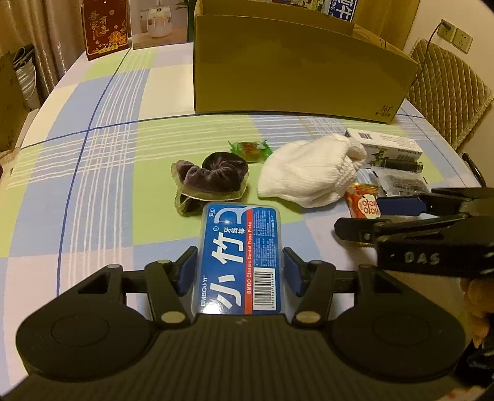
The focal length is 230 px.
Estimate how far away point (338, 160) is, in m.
0.17
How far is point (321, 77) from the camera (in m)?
0.26
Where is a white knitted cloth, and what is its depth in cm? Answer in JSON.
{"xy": [307, 173], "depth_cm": 18.0}
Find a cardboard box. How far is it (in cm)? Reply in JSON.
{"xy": [261, 56], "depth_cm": 22.5}
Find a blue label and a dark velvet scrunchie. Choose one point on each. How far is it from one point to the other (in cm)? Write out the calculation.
Blue label: at (239, 274), depth ≈ 12.4 cm
Dark velvet scrunchie: at (223, 170), depth ≈ 17.4 cm
Gap across the image ≈ 6.5 cm
Depth gap = 17.4 - 12.4 = 5.0 cm
Distance = √(gap across the image² + depth gap²) = √(6.5² + 5.0²) = 8.2 cm
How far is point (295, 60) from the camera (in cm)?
23.2
